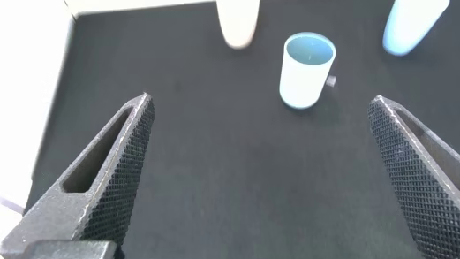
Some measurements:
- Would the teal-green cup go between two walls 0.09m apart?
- Yes
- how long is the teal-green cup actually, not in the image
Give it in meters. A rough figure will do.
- It's about 0.11m long.
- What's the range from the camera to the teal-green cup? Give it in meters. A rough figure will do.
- I'd estimate 0.39m.
